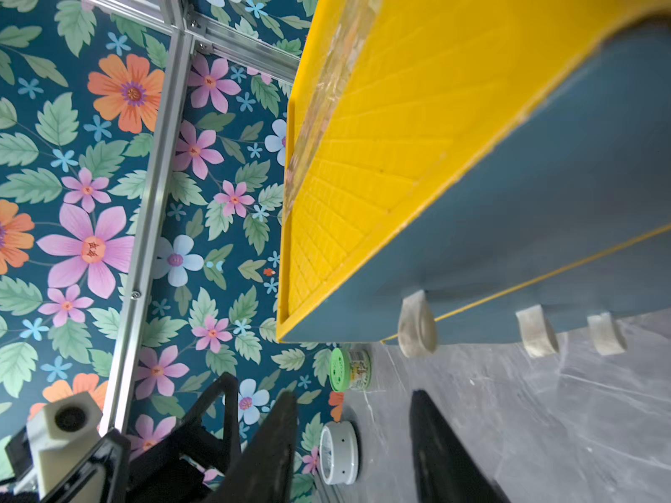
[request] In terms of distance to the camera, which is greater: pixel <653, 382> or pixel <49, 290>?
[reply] Pixel <49, 290>.
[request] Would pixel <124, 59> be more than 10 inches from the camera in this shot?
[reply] Yes.
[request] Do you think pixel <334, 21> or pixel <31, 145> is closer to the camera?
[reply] Pixel <334, 21>.
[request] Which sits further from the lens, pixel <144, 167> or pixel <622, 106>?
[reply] Pixel <144, 167>.
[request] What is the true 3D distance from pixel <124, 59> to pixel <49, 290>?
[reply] Approximately 14.8 inches.
